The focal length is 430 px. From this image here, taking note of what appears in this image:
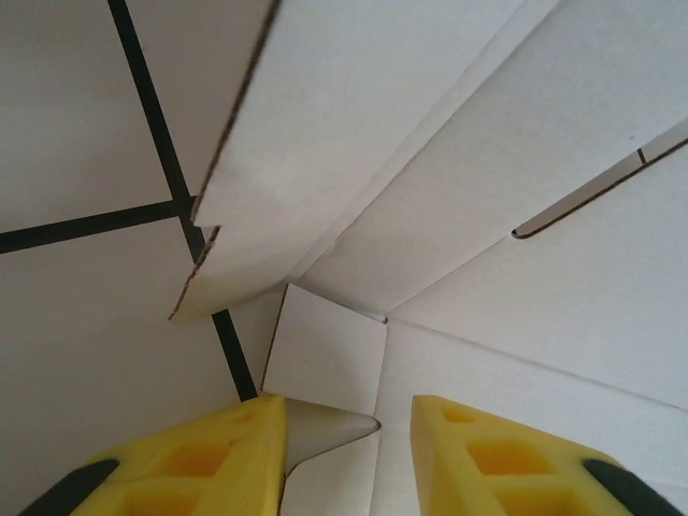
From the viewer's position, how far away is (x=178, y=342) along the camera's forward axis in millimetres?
91

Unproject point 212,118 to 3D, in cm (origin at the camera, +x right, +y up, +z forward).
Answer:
(-3.2, 3.5, 10.5)

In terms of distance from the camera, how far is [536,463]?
6.7 cm

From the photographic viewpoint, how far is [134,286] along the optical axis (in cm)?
9.0

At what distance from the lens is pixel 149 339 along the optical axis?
0.291 feet

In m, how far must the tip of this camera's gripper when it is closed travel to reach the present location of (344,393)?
0.011

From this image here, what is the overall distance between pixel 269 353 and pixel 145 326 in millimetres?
27

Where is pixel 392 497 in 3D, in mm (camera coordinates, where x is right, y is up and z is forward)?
(13, -59, 104)

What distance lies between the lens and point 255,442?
2.73 inches

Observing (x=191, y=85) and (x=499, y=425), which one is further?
(x=191, y=85)

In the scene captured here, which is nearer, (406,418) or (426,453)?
(426,453)

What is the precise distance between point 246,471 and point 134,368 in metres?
0.039

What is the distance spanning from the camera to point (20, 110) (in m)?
0.087

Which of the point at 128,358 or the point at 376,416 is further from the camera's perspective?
the point at 376,416

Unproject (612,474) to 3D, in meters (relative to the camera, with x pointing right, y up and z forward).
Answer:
(0.039, -0.031, 0.060)

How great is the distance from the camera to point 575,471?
61 millimetres

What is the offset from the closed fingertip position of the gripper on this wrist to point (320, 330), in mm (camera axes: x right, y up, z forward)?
(-7, 17, 12)

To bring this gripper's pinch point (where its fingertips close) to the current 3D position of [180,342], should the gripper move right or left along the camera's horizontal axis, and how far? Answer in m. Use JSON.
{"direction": "left", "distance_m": 0.036}

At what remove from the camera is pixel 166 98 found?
101mm

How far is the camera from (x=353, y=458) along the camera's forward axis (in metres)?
0.102

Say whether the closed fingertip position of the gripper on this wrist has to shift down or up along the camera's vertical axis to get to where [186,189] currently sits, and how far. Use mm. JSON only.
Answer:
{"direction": "up", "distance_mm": 51}

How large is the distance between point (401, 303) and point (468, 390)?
33 mm

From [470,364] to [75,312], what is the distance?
0.327 feet

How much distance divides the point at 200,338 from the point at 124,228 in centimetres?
2.9
